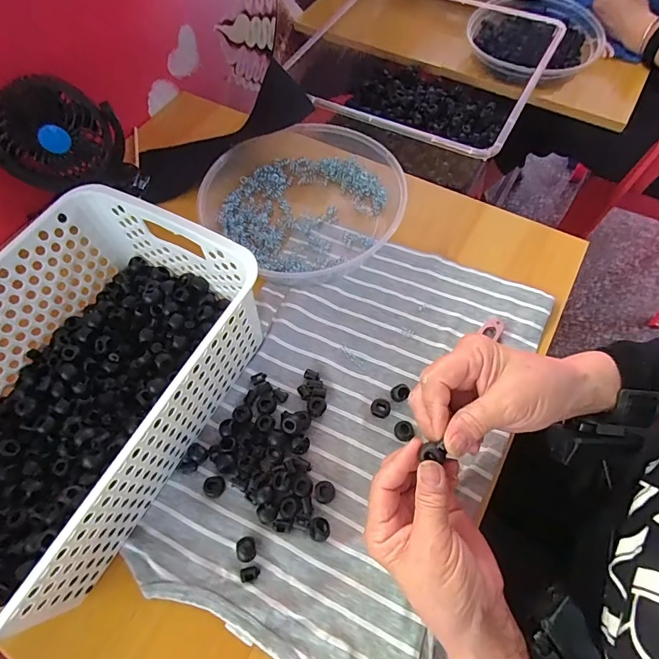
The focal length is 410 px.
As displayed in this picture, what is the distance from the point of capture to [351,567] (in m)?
0.32

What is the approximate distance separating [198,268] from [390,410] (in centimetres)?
22.3

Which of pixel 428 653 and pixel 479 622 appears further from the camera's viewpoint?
pixel 428 653

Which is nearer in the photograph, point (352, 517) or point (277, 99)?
point (352, 517)

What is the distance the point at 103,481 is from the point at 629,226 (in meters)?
1.39

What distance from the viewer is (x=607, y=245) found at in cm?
113.0

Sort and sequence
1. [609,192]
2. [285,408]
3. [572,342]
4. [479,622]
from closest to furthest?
[479,622] → [285,408] → [609,192] → [572,342]

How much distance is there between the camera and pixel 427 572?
25.5cm

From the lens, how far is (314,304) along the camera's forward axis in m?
0.43

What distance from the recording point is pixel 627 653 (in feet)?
0.71

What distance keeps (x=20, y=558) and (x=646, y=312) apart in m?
1.27

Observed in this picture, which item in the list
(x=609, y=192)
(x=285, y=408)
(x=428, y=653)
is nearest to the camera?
(x=428, y=653)

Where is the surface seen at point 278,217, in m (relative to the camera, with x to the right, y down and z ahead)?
(-0.060, -0.133, 0.486)

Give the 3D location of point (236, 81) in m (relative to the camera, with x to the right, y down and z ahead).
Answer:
(-0.162, -0.432, 0.719)

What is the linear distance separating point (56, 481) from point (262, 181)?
38.0cm

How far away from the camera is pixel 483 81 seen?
68.1 centimetres

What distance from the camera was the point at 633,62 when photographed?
679 mm

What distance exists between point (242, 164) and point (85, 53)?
0.760ft

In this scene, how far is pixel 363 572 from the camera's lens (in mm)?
320

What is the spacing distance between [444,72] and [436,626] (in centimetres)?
77.0

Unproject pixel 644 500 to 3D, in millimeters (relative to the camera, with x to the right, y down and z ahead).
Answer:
(212, 115, 276)

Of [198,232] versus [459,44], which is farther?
[459,44]

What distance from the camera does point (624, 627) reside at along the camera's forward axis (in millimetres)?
228
